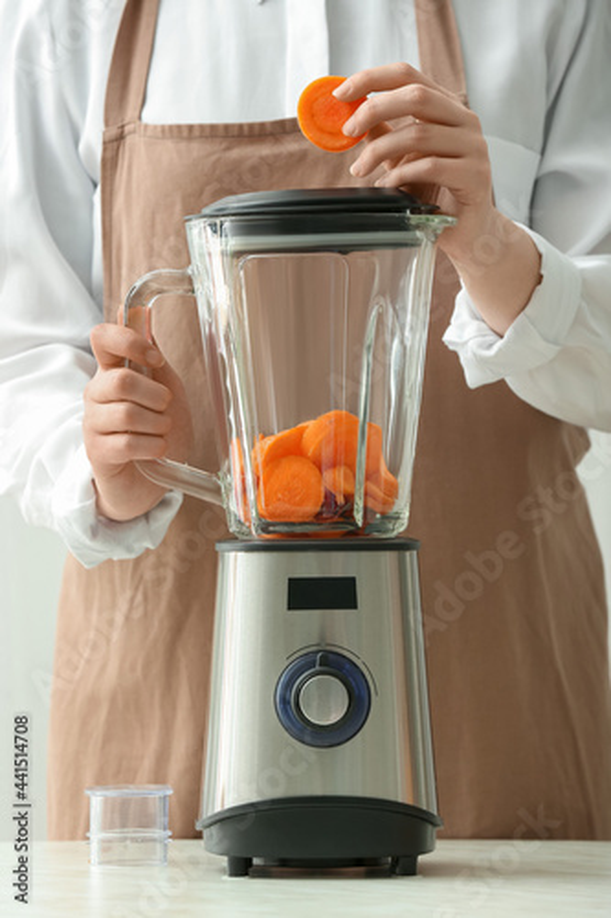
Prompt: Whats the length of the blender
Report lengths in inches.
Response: 15.4 in

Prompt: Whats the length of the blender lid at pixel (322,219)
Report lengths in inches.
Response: 6.0 in

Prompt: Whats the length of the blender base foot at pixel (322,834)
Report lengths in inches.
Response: 5.2 in

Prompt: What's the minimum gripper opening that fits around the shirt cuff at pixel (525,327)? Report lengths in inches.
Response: 4.1 in

